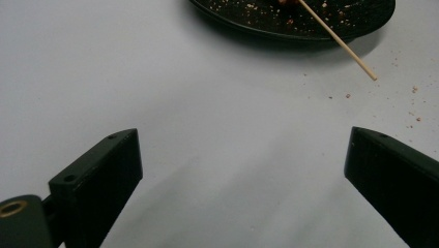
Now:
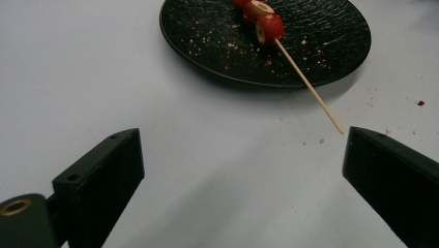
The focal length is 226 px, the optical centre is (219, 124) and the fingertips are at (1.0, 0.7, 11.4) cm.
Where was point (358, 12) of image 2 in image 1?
out of view
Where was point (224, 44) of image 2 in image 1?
[243, 5]
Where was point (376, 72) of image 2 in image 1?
[398, 35]
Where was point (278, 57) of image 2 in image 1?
[299, 18]
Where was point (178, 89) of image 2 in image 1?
[199, 47]
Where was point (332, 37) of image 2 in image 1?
[354, 1]
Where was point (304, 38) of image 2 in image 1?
[325, 2]
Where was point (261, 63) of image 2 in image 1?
[282, 22]
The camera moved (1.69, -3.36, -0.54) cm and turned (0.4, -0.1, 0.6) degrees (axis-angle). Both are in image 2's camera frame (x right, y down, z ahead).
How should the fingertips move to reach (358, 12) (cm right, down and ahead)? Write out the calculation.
In image 1: out of view, so can't triangulate
Depth by eye ≈ 23.4 cm
Right of the camera ≈ 14.6 cm
Down from the camera ≈ -11.7 cm
From the fingertips = (right, down, depth) − fingertips = (14.6, -11.7, 23.4) − (1.0, 0.7, 11.4) = (13.6, -12.4, 12.0) cm
Would the fingertips close on that exact spot? no
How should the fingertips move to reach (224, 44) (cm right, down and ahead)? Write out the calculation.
In image 1: (243, 5)
Lens distortion: small
Corrected for the turn = (243, 5) rotated by (-0.4, 0.1, -0.6) degrees = (242, 7)
Disparity in y = 7 − 44 = -37 px
Pixels from centre = 7 − 124 = -117 px
Depth = (focal length × move down − pixels from centre × move ahead) ÷ disparity = (226 × (-3.36) − (-117) × (-0.54)) ÷ (-37) = (-759.36 − 63.18) ÷ (-37) = -822.54 ÷ (-37) = 22.2 cm
Right of the camera = (x − centre x) × depth ÷ focal length = (224 − 219) × 22.2 ÷ 226 = 0.5 cm
Down from the camera = (y − centre y) × depth ÷ focal length = (44 − 124) × 22.2 ÷ 226 = -7.9 cm
From the fingertips = (right, down, depth) − fingertips = (0.5, -7.9, 22.2) − (1.0, 0.7, 11.4) = (-0.5, -8.6, 10.8) cm
Would the fingertips close on that exact spot? no
